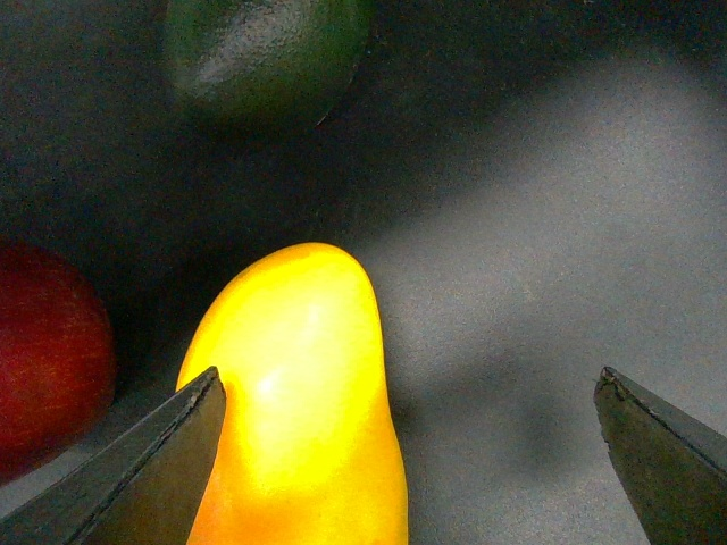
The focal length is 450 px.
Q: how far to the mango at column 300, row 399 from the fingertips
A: Approx. 2.3 cm.
